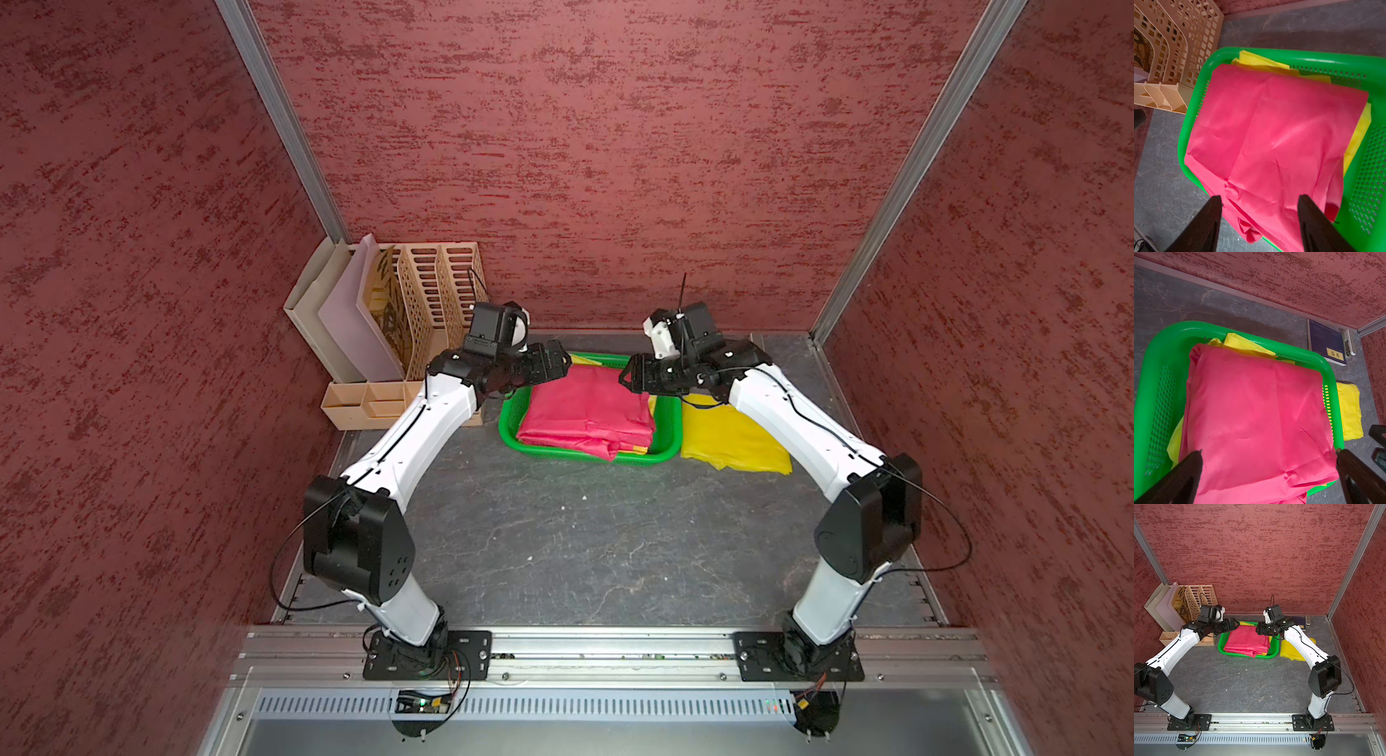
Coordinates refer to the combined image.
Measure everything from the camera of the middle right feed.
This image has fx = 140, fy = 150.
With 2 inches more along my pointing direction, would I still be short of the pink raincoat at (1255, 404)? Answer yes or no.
Yes.

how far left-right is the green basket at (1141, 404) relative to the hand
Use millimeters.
Left: 151 millimeters.

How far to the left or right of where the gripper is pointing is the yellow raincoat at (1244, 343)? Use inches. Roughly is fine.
Left: 2 inches.

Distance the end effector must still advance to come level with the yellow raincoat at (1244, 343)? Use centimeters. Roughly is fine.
About 19 centimeters.

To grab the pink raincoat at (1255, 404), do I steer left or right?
Left.

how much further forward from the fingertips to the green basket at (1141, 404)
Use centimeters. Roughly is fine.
About 7 centimeters.

